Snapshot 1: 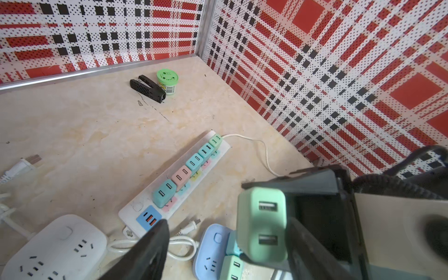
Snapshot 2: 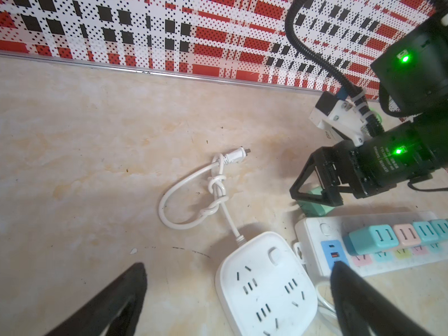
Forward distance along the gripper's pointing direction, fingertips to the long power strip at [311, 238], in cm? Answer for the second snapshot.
12.5

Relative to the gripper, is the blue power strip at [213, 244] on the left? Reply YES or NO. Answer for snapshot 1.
YES

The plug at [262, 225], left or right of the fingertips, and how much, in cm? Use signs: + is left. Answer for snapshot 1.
-2.3

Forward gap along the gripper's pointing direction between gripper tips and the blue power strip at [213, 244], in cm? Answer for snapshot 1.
13.7

